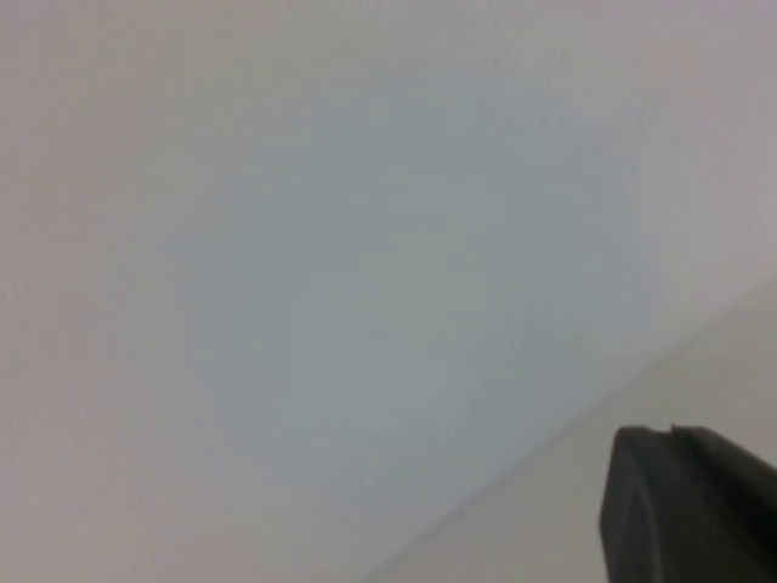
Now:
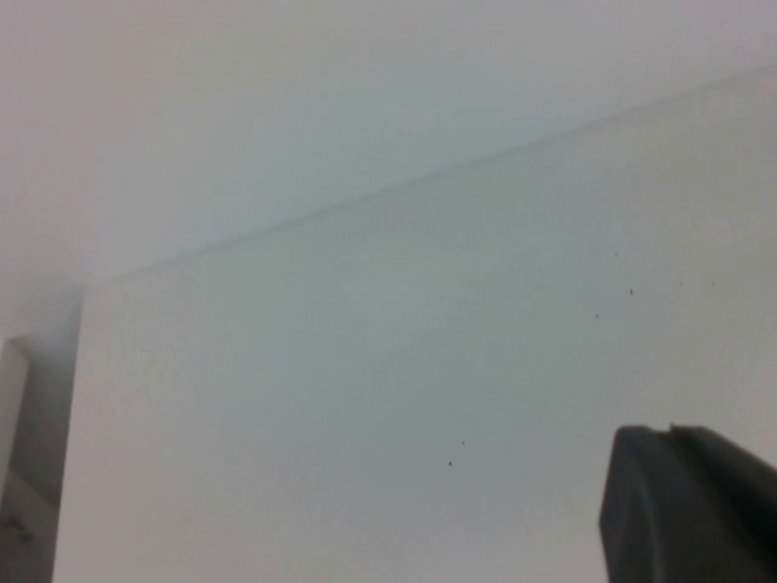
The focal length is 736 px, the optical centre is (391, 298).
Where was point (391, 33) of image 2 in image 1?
[279, 542]
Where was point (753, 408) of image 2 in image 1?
out of view
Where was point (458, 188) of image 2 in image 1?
out of view
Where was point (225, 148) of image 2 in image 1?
out of view
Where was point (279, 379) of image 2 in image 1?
out of view
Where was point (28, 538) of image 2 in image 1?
out of view
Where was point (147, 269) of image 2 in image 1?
out of view
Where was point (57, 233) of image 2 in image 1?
out of view
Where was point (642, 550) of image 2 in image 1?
on the gripper
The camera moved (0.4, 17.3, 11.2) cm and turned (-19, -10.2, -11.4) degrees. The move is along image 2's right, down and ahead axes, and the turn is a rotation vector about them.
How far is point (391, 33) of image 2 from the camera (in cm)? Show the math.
Same point in image 1: (279, 542)
Lens distortion: small
Without the rotation = (279, 542) rotated by (19, 10.2, 11.4) degrees = (394, 277)
Shift in y = 277 - 33 = 244 px
Pixels from centre = 277 - 298 = -21 px
Depth = (focal length × move down - pixels from centre × move ahead) / shift = (736 × 17.3 - (-21) × 11.2) / 244 = (12732.8 - (-235.2)) / 244 = 12968 / 244 = 53.1 cm
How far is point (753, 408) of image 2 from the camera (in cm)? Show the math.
Same point in image 1: out of view, so can't triangulate
Depth ≈ 41.4 cm
